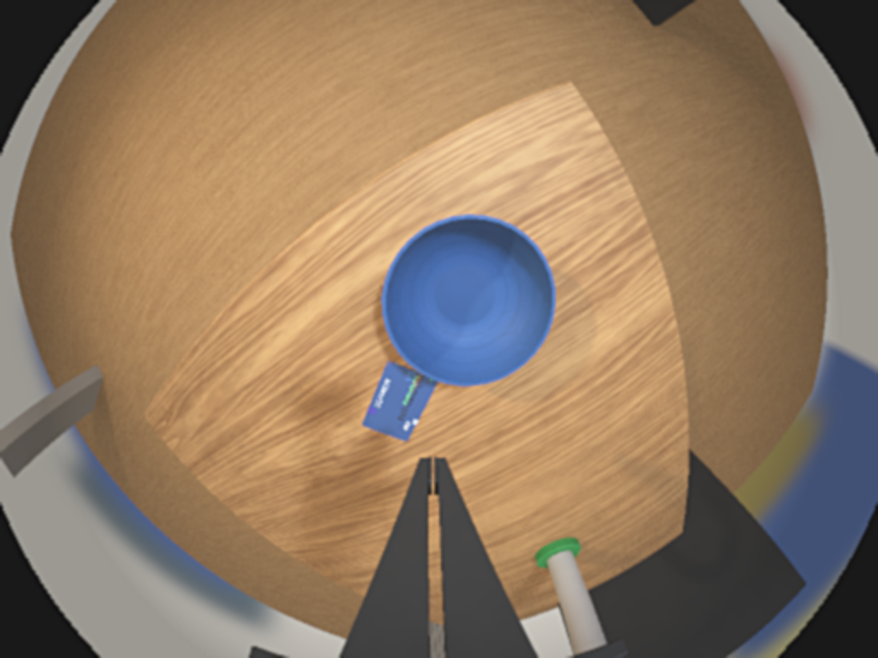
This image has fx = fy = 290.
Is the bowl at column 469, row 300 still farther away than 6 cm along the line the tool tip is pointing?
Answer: Yes
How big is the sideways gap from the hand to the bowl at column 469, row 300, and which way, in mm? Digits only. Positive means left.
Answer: -34
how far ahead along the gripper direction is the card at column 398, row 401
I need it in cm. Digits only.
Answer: 15
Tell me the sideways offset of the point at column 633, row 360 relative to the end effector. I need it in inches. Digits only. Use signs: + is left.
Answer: -9
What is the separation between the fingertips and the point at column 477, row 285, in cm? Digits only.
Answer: 17
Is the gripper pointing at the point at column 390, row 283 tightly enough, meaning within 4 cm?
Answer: No
